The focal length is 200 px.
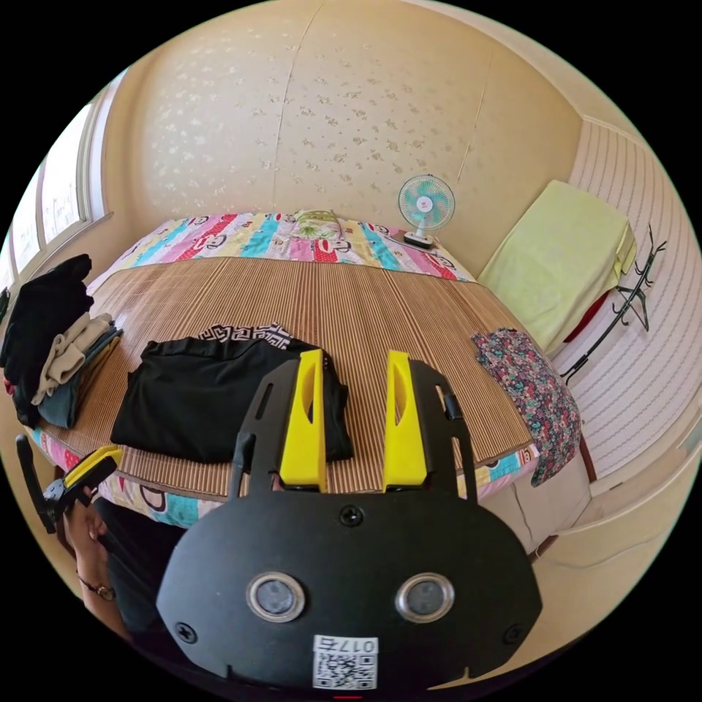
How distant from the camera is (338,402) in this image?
386mm

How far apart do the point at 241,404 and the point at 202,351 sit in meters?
0.18

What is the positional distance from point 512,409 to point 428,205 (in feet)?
4.32

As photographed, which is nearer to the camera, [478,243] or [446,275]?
[446,275]

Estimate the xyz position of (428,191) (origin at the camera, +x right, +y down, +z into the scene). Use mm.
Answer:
(517, -1100, 1022)

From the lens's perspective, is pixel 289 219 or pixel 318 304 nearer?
pixel 318 304

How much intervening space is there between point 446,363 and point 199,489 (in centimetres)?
67.6

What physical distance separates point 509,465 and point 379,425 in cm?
36.9

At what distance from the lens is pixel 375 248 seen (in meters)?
1.11

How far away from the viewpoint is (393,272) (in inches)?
36.31

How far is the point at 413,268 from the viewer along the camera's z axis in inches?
39.59

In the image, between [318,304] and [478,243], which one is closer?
[318,304]

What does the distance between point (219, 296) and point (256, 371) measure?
15.22 inches

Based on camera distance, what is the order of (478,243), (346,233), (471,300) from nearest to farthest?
(471,300) < (346,233) < (478,243)

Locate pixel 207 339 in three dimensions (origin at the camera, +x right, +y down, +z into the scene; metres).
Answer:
(-0.357, -0.048, 0.440)

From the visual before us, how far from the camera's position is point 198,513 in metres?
0.23

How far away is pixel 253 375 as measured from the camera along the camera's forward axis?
0.40 meters

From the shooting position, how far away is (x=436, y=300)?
0.82 meters

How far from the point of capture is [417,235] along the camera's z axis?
135.6cm

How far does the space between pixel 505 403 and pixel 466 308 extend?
484mm

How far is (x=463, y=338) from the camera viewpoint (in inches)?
26.72

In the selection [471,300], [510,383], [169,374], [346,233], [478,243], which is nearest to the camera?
[169,374]

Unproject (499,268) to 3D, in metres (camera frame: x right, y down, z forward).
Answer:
(1.549, -0.933, 1.670)
